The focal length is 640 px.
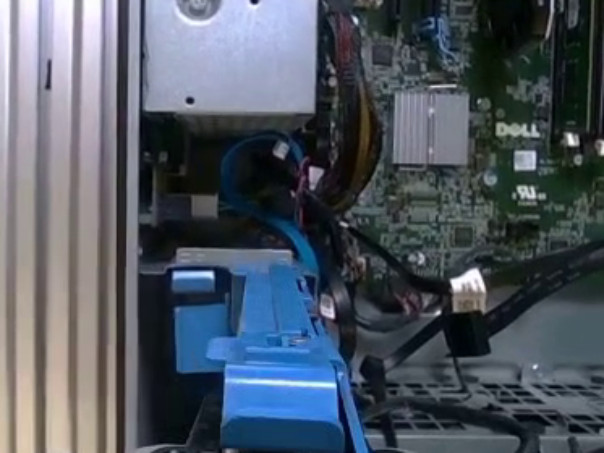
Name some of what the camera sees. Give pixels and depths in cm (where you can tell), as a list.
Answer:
- blue cable [227,172]
- blue carrier [285,450]: 10.7 cm
- pale plug [463,298]: 27.1 cm

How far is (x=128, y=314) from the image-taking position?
226mm

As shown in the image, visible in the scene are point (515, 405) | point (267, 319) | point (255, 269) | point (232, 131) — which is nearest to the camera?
point (267, 319)

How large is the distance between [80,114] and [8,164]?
54 mm

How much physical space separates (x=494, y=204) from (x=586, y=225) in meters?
0.058

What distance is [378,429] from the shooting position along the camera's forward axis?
1.052 feet

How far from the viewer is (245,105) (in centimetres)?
23.0

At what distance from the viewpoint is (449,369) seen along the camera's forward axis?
40.8cm

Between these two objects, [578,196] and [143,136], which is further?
[578,196]

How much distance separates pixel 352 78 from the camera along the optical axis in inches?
11.98

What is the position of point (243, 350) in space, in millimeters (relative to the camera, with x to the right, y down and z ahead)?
(-12, 26, 133)

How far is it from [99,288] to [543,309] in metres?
0.276

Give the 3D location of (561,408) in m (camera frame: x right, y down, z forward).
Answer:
(0.140, 0.099, 0.368)

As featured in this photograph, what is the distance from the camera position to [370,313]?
394mm

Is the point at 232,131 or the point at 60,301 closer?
the point at 232,131

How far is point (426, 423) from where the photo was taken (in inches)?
13.15

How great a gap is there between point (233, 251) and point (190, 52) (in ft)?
0.250

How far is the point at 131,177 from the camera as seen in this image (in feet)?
0.725
